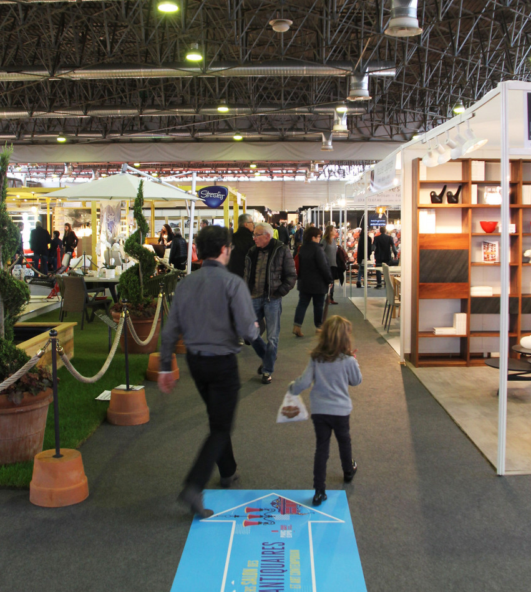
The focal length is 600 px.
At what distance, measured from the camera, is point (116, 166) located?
32.3 metres

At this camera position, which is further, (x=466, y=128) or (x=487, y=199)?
(x=487, y=199)

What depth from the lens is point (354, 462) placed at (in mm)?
3963

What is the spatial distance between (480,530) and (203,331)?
1767 millimetres

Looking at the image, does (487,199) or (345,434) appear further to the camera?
(487,199)

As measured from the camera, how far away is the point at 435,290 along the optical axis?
6726mm

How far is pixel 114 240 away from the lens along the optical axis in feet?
37.3

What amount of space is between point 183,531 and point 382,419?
93.7 inches

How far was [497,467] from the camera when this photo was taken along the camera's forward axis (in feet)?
12.6

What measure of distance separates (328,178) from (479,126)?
33427mm

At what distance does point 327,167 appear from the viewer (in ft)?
119

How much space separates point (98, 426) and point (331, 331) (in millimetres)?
2383

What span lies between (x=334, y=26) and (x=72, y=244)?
9188 millimetres

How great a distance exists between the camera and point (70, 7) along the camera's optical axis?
11.9 metres

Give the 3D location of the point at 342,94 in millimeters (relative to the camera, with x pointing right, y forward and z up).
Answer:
(2280, 17961, 6000)

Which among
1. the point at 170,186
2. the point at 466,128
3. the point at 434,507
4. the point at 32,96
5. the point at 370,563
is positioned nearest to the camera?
the point at 370,563

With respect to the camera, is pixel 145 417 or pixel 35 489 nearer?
pixel 35 489

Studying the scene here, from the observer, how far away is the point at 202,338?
10.1ft

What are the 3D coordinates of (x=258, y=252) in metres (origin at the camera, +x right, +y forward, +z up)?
(-0.08, 6.20, 0.45)

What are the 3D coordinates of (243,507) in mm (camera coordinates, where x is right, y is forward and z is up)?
(-125, 3317, -1174)

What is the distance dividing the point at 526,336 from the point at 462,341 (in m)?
1.69

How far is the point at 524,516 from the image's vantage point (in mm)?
3271

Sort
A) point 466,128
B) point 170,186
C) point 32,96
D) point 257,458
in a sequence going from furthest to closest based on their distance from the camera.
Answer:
point 32,96 → point 170,186 → point 466,128 → point 257,458
